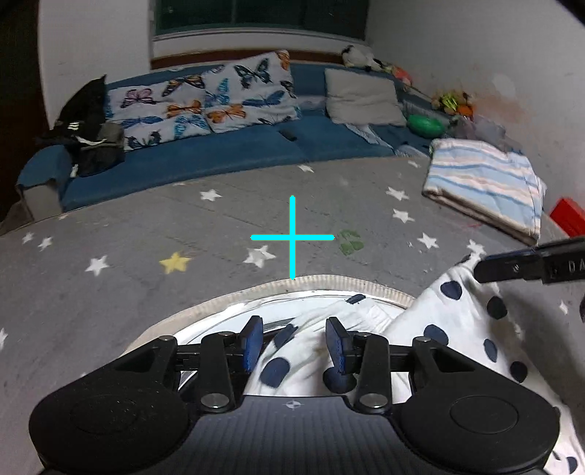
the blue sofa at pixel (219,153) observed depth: 44.5 inches
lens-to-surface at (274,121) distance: 58.3 inches
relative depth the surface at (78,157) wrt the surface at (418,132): -25.3 inches
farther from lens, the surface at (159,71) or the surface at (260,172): The surface at (159,71)
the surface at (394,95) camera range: 67.3 inches
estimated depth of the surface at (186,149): 45.2 inches
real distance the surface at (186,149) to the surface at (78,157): 21.6 inches
